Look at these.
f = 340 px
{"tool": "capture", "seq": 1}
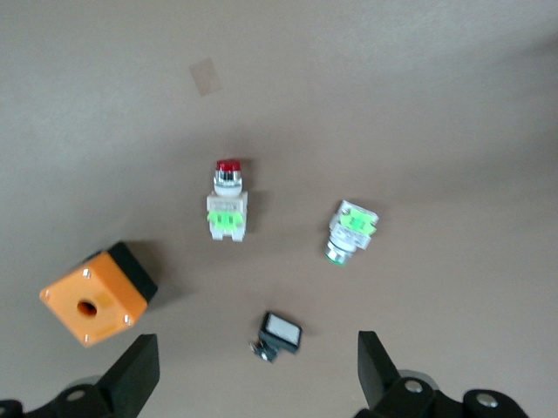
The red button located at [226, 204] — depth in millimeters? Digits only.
336
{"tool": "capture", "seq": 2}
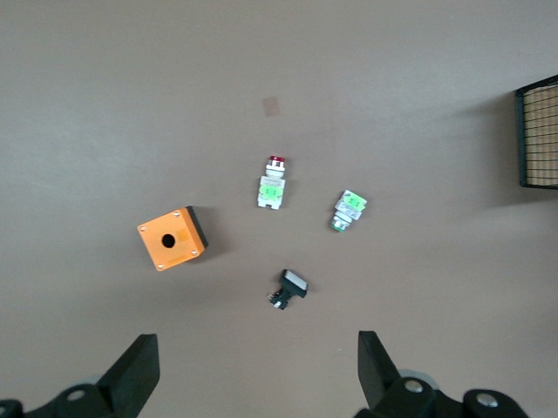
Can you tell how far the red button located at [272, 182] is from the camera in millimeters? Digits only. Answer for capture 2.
532
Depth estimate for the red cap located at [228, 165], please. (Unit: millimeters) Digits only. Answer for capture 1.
328
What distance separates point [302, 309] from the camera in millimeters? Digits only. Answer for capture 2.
587
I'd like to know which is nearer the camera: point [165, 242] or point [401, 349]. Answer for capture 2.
point [165, 242]
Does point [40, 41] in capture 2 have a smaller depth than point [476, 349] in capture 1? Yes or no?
no
